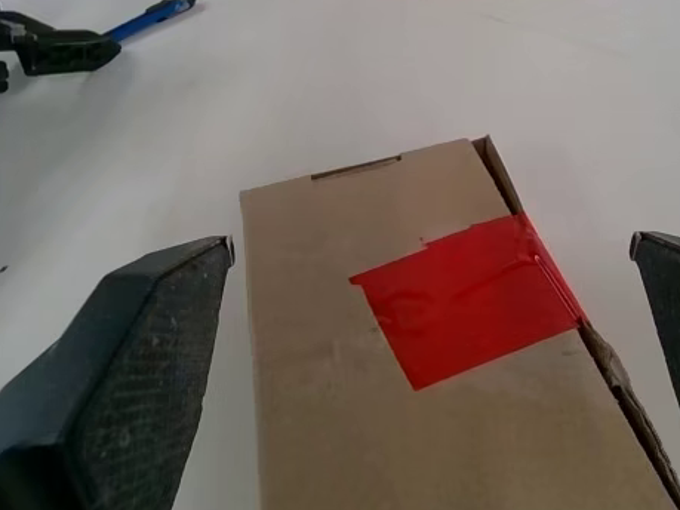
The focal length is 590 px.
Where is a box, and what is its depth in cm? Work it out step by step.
Location: (448, 347)
Opposite edges: (255, 375), (610, 351)
Span in the image = √((610 − 255)² + (375 − 351)²) = 356 px
Real span ≈ 9.1 cm
Depth = focal length × real span / span in the image = 590 × 9.1 / 356 = 15.1 cm
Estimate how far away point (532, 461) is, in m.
0.126
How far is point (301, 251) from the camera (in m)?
0.187
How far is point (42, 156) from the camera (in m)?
0.347
